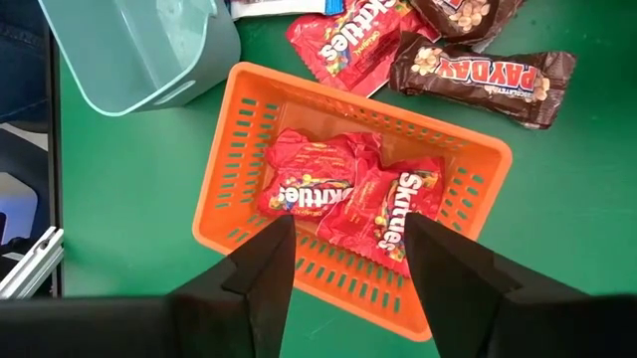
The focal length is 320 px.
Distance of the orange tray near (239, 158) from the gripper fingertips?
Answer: Close to 12.3 cm.
